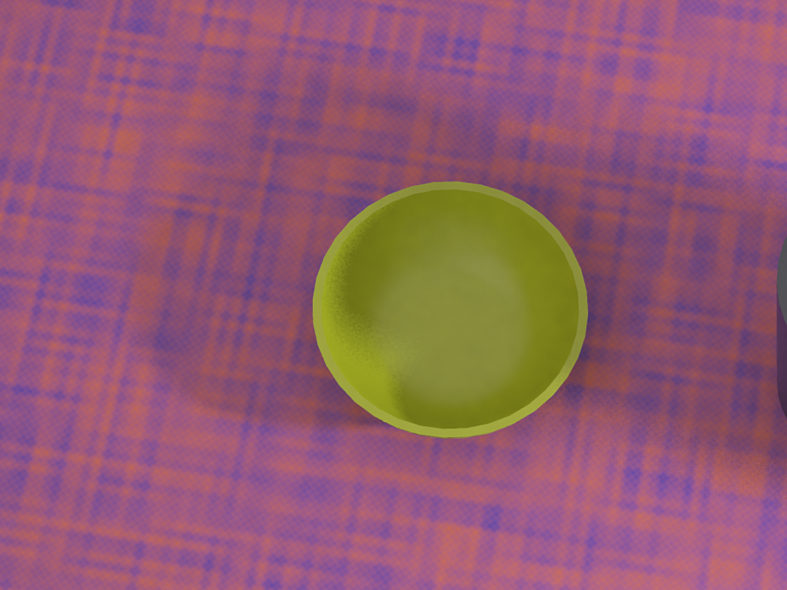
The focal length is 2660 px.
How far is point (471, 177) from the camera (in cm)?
94.9
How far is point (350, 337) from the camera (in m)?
0.914
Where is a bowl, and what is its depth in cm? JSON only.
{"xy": [449, 309], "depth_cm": 92.6}
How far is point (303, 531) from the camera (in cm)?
90.1
